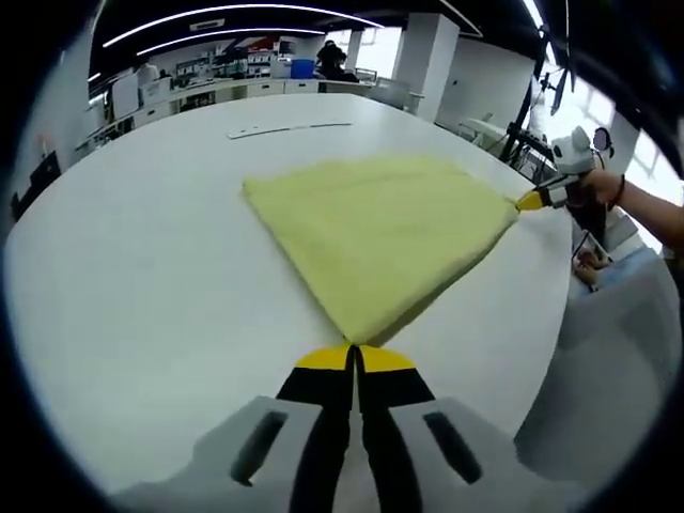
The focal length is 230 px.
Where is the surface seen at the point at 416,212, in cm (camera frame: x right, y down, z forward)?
(7.0, -4.3, 23.9)

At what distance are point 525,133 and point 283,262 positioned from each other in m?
0.89

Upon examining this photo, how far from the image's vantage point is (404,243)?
0.20 m

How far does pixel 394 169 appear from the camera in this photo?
0.32m

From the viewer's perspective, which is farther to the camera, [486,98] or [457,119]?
[457,119]

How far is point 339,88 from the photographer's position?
7.862 feet

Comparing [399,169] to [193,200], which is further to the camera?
[399,169]

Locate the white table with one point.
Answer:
[139, 278]

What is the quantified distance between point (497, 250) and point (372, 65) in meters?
6.12

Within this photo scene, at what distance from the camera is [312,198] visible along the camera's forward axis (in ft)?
0.76

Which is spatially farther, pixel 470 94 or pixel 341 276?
pixel 470 94

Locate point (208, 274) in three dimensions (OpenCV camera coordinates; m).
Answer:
(-0.112, 0.018, 0.151)

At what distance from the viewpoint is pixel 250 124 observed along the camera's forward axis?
0.43 metres

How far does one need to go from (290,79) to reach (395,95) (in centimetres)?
133.3

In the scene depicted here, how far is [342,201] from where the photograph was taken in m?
0.23

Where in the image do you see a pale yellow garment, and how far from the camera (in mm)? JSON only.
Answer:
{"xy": [374, 230], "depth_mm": 205}

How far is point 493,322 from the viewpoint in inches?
6.26

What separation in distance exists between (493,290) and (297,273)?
0.585 feet

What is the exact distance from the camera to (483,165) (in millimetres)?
481
